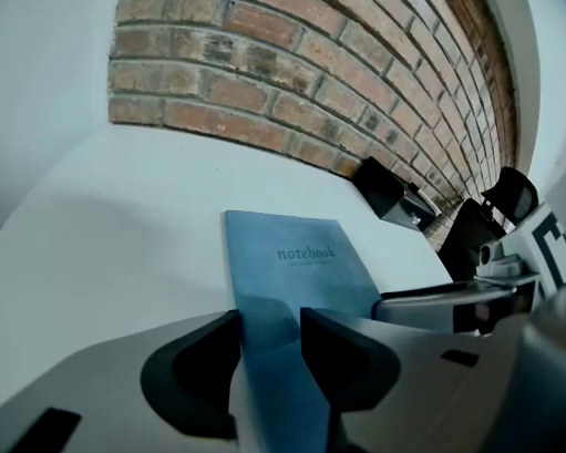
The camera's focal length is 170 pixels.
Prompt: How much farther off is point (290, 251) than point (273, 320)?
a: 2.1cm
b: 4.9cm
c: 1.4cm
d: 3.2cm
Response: d

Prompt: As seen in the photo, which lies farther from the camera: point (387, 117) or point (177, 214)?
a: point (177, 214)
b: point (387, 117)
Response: b

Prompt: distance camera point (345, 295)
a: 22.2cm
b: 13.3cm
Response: b

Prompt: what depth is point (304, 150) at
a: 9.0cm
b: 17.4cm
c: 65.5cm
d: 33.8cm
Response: d

